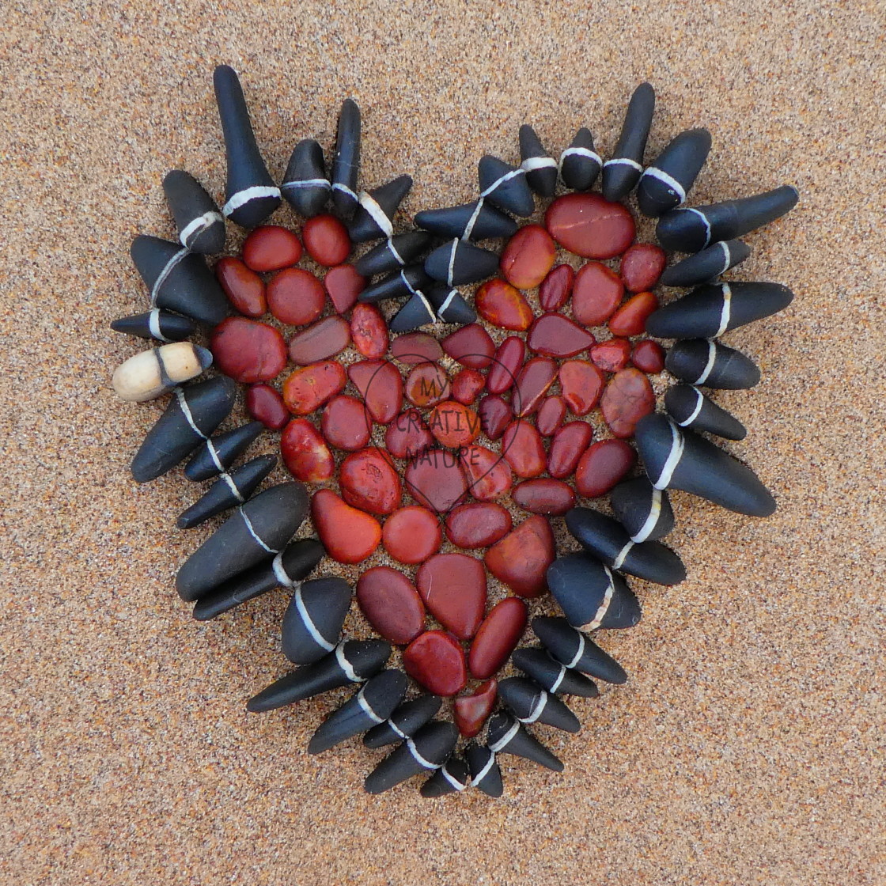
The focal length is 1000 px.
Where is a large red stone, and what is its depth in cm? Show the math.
Pixel: (590, 225)
Opposite edges: (545, 213), (633, 236)
Size in the image = sqrt((633 - 545)^2 + (236 - 213)^2) = 91 px
True size: about 3.3 cm
Distance from the camera = focal length * true size / size in the image = 1000 * 3.3 / 91 = 36.3 cm
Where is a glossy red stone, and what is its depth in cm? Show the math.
Pixel: (248, 350)
Opposite edges: (211, 337), (285, 364)
Size in the image = sqrt((285 - 211)^2 + (364 - 337)^2) = 79 px
True size: about 2.9 cm
Distance from the camera = focal length * true size / size in the image = 1000 * 2.9 / 79 = 36.7 cm
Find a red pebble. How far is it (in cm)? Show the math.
Pixel: (454, 592)
Opposite edges: (438, 554), (471, 636)
Size in the image = sqrt((471 - 438)^2 + (636 - 554)^2) = 88 px
True size: about 3.3 cm
Distance from the camera = focal length * true size / size in the image = 1000 * 3.3 / 88 = 37.5 cm
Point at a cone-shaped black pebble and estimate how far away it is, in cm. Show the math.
Pixel: (243, 157)
Opposite edges: (223, 65), (255, 226)
Size in the image = sqrt((255 - 223)^2 + (226 - 65)^2) = 164 px
True size: about 5.8 cm
Distance from the camera = focal length * true size / size in the image = 1000 * 5.8 / 164 = 35.4 cm
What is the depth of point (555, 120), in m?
0.374
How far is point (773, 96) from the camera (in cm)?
36.9
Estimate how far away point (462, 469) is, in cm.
37.3
